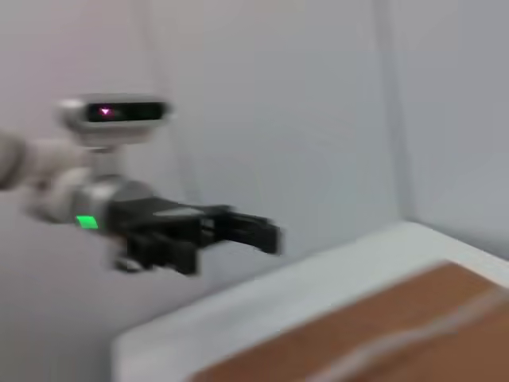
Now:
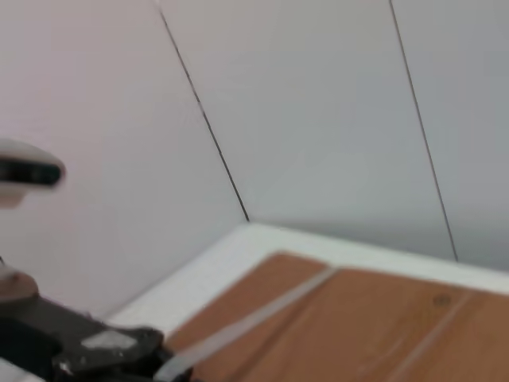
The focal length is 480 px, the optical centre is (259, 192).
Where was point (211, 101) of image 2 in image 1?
[418, 106]
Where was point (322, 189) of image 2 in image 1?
out of view
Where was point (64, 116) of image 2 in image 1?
[286, 102]
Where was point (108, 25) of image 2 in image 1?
[340, 26]
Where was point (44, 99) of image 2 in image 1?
[275, 85]
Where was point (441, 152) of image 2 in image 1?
out of view
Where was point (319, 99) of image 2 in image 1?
out of view
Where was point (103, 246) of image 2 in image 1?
[292, 218]
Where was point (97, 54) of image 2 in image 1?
[325, 51]
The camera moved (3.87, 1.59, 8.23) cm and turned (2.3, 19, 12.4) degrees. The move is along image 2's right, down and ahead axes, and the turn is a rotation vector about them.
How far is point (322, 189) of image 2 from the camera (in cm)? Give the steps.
Same point in image 1: out of view, so can't triangulate
Depth: about 81.4 cm
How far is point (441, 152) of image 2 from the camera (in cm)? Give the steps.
Same point in image 1: out of view, so can't triangulate
Depth: about 62.9 cm
